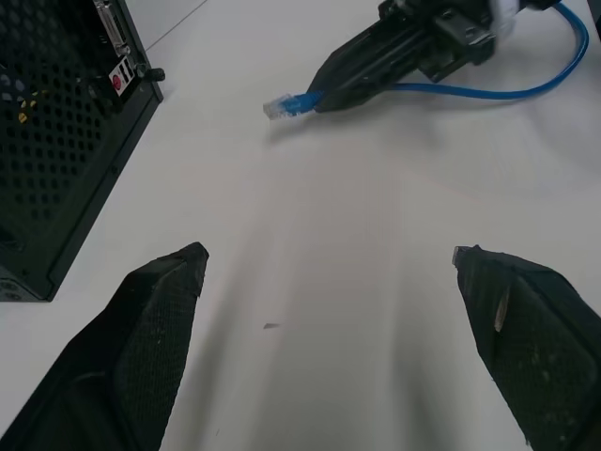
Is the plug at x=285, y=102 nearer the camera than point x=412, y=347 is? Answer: No
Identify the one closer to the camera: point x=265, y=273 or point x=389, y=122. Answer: In this photo, of point x=265, y=273 and point x=389, y=122, the one closer to the camera is point x=265, y=273.
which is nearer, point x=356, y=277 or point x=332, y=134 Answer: In the depth comparison of point x=356, y=277 and point x=332, y=134, the closer one is point x=356, y=277.
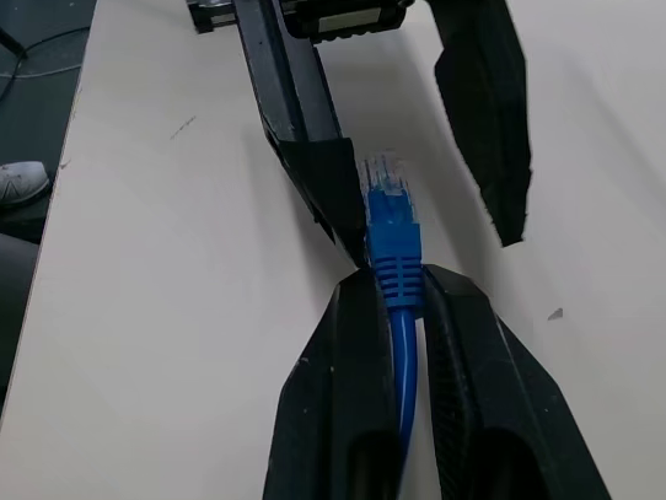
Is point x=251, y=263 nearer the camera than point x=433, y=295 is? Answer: No
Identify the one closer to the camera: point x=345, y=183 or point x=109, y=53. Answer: In this photo, of point x=345, y=183 and point x=109, y=53, the one closer to the camera is point x=345, y=183.
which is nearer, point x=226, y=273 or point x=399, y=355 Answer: In the depth comparison of point x=226, y=273 and point x=399, y=355, the closer one is point x=399, y=355.
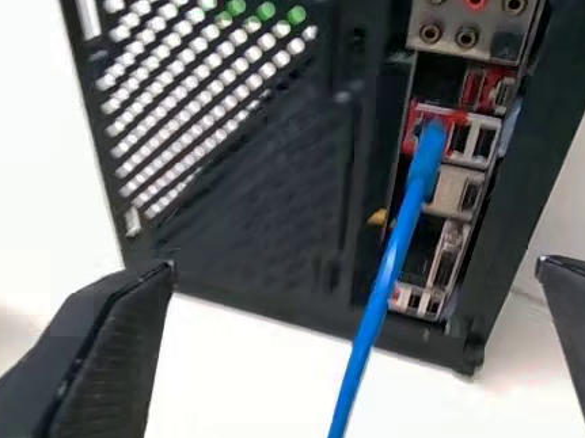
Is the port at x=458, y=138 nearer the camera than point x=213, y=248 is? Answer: Yes
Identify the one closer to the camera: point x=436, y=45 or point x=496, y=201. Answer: In this photo, of point x=436, y=45 and point x=496, y=201, the one closer to the camera is point x=436, y=45.
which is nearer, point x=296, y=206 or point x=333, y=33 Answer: In the depth comparison of point x=296, y=206 and point x=333, y=33, the closer one is point x=333, y=33.
